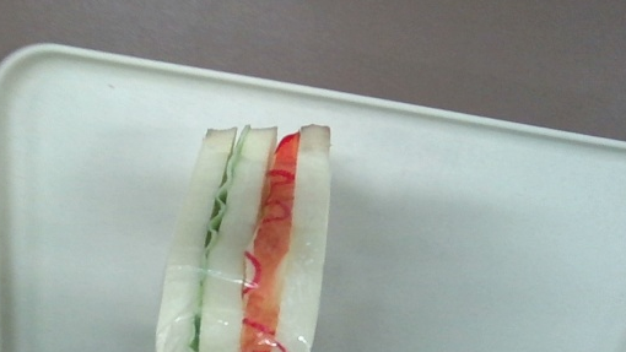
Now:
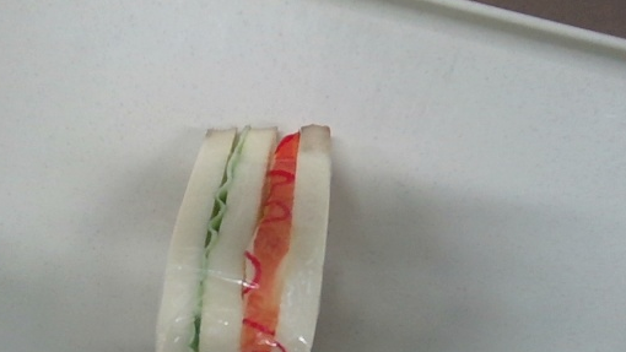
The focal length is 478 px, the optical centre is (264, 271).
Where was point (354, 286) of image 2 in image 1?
[391, 318]
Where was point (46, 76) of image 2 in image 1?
[155, 178]
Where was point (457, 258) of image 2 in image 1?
[469, 291]
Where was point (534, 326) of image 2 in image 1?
[531, 339]
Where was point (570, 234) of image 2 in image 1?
[553, 268]
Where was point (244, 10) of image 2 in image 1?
[304, 123]
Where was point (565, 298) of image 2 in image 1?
[553, 316]
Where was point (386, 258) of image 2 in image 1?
[415, 295]
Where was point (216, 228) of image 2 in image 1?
moved
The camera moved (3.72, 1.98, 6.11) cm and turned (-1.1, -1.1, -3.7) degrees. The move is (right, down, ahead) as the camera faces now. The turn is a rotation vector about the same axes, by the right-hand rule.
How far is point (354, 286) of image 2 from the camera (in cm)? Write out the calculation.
Match in image 1: (391, 318)
Lens distortion: small
Corrected for the turn = (391, 318) rotated by (1.1, 1.1, 3.7) degrees = (398, 317)
Parallax in x = 398 − 354 = 44 px
Pixels from centre = 398 − 264 = 134 px
Depth = (focal length × move right − pixels from centre × move ahead) ÷ parallax = (478 × 3.72 − 134 × 6.11) ÷ 44 = (1778.16 − 818.74) ÷ 44 = 959.42 ÷ 44 = 21.8 cm
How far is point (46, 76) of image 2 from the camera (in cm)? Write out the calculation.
Match in image 1: (155, 178)
Lens distortion: small
Corrected for the turn = (155, 178) rotated by (1.1, 1.1, 3.7) degrees = (171, 162)
Parallax in x = 171 − 46 = 125 px
Pixels from centre = 171 − 264 = -93 px
Depth = (focal length × move right − pixels from centre × move ahead) ÷ parallax = (478 × 3.72 − (-93) × 6.11) ÷ 125 = (1778.16 − (-568.23)) ÷ 125 = 2346.39 ÷ 125 = 18.8 cm
